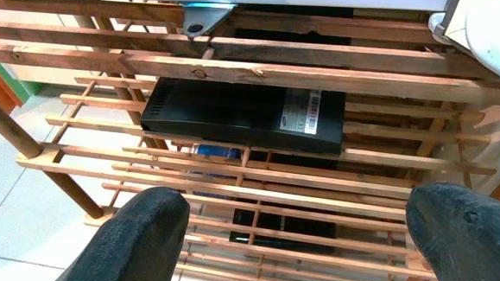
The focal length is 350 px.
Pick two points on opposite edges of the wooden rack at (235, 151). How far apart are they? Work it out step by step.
True span ≈ 63.9 cm
Opposite edges: (8, 138), (493, 167)
Span in the image = √((493 − 8)² + (167 − 138)²) = 486 px
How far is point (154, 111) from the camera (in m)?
0.441
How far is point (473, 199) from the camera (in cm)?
7.9
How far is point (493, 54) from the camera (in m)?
0.146
